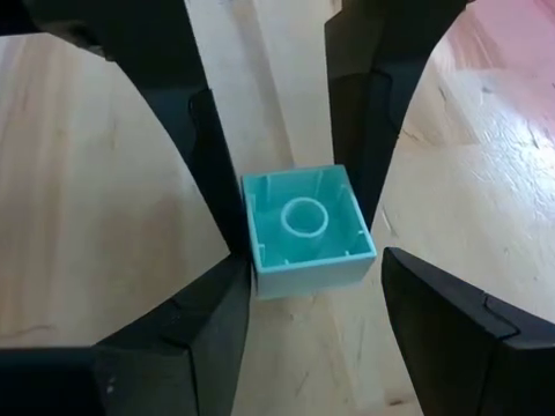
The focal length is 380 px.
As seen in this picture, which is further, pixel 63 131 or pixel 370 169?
pixel 63 131

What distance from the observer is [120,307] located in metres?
0.122

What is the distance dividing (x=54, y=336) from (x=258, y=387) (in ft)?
0.210

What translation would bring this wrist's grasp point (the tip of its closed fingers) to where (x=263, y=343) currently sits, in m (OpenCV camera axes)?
(-0.018, 0.024, 0.010)

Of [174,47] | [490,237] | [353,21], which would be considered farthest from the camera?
[490,237]

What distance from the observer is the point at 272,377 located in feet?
0.374

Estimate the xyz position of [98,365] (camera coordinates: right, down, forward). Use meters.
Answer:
(-0.017, 0.015, 0.036)

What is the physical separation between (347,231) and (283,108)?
0.285 ft

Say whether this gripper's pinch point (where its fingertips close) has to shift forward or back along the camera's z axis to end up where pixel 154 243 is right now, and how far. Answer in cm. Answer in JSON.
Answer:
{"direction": "forward", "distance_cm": 2.6}

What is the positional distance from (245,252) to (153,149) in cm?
7.3

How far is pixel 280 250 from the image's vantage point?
104mm

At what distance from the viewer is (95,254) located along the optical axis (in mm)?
131

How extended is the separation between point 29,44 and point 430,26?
7.37 inches

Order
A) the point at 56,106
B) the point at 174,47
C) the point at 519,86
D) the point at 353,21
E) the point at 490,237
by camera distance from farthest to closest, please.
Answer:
1. the point at 519,86
2. the point at 56,106
3. the point at 490,237
4. the point at 353,21
5. the point at 174,47

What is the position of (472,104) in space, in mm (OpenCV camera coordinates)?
(95, -50, 180)

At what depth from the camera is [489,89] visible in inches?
7.35

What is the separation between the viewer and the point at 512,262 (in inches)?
5.43

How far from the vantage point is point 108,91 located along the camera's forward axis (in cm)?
17.1

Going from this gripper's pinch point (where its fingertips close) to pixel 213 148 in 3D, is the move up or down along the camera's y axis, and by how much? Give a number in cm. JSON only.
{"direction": "up", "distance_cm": 3.3}

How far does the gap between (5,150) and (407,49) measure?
0.501ft

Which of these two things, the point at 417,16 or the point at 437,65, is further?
the point at 437,65

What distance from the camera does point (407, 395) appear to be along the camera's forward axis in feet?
0.371

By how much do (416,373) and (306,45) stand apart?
16.6 centimetres

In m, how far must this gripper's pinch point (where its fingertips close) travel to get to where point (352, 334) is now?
0.028

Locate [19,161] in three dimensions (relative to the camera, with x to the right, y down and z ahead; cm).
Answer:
(-10.1, -1.8, 14.9)

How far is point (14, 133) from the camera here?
0.156 metres
